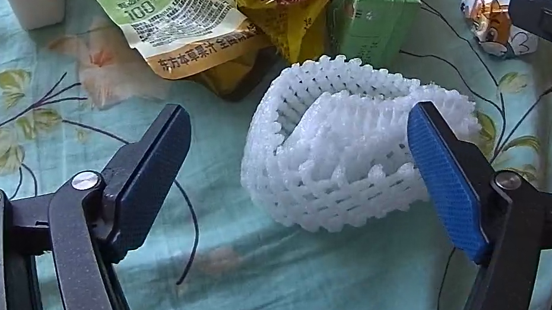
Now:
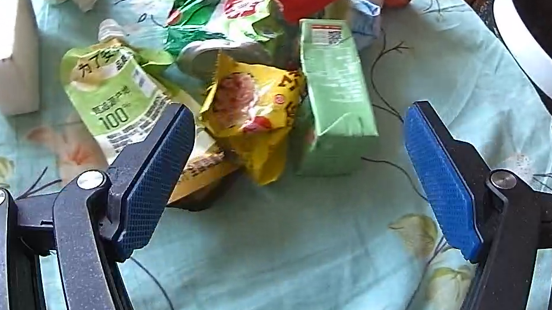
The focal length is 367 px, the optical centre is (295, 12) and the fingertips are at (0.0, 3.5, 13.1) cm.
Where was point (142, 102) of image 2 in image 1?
out of view
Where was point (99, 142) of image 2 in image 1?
[123, 30]
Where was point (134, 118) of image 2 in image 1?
[161, 8]
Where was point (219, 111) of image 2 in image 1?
out of view
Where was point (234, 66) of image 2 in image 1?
out of view
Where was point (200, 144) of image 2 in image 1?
[229, 22]
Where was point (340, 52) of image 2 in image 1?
out of view
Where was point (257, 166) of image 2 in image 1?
[293, 47]
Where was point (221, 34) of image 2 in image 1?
out of view
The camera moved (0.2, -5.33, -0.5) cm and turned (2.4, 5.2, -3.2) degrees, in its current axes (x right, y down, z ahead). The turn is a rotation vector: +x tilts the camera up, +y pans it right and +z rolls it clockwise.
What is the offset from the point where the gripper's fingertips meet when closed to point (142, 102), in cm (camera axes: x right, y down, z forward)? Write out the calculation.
Same point in image 1: out of view, so can't triangulate
Estimated depth ≈ 17.2 cm
Right of the camera ≈ -7.8 cm
Down from the camera ≈ 4.6 cm
From the fingertips = (right, down, depth) - fingertips = (-7.8, 4.6, 17.2) - (0.0, 3.5, 13.1) = (-7.8, 1.1, 4.1) cm
Would closing now pinch that exact spot? no
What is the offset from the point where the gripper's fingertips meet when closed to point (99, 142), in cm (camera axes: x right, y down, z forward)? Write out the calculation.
Same point in image 1: (123, 30)
Lens distortion: too large to triangulate
Estimated depth ≈ 15.0 cm
Right of the camera ≈ -9.4 cm
Down from the camera ≈ 6.2 cm
From the fingertips = (right, down, depth) - fingertips = (-9.4, 6.2, 15.0) - (0.0, 3.5, 13.1) = (-9.4, 2.7, 1.9) cm
Would closing now pinch that exact spot? no
